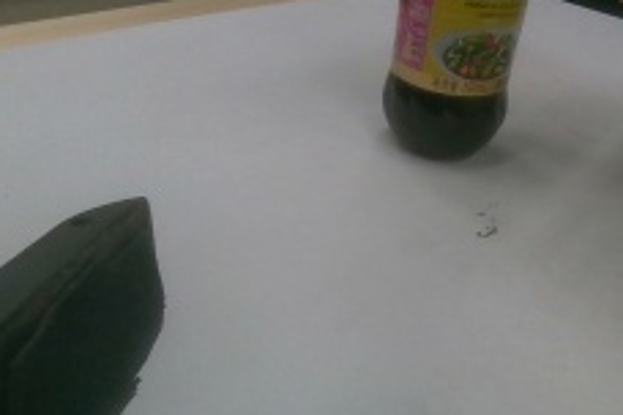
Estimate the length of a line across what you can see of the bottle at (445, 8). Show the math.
True size ≈ 5.7 cm
Edges: (399, 2), (521, 20)
Apparent size = sqrt((521 - 399)^2 + (20 - 2)^2) = 123 px
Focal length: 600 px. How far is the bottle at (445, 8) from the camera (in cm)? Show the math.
Depth = focal length * true size / apparent size = 600 * 5.7 / 123 = 27.8 cm
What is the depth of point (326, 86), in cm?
37.8
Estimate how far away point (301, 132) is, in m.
0.323
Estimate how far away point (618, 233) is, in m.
0.276
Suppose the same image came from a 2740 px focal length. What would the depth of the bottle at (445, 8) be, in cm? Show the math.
Depth = focal length * true size / apparent size = 2740 * 5.7 / 123 = 127.0 cm
